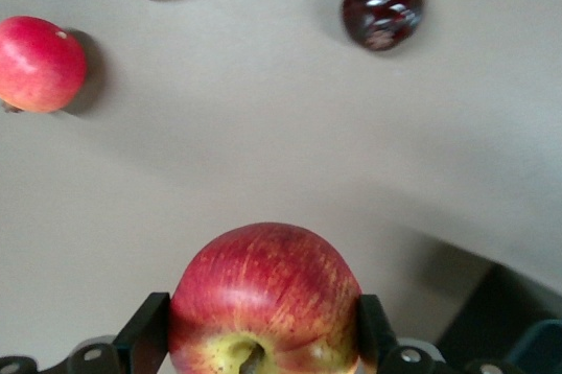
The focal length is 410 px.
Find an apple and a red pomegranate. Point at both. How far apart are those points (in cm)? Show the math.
Apple: at (264, 317), depth ≈ 12.5 cm
Red pomegranate: at (32, 63), depth ≈ 32.0 cm
Gap across the image ≈ 23.6 cm
Depth gap = 32.0 - 12.5 = 19.5 cm
Straight-line distance = sqrt(gap across the image^2 + depth gap^2) = sqrt(23.6^2 + 19.5^2) = 30.6 cm
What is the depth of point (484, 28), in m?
0.33
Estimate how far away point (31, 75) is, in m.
0.32
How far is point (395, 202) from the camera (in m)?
0.37
